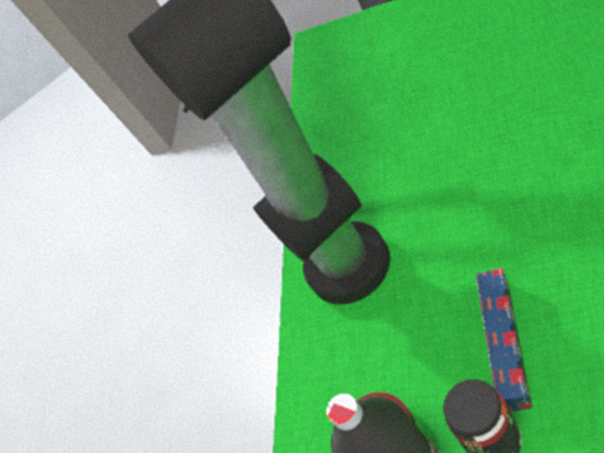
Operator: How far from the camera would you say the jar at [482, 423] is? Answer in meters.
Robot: 0.816 m
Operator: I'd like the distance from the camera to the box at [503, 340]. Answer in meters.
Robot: 0.951 m
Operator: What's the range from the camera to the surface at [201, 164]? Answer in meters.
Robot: 2.636 m
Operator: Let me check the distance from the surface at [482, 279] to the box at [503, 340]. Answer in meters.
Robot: 0.102 m
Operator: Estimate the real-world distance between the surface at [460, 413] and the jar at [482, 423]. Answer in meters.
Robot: 0.030 m
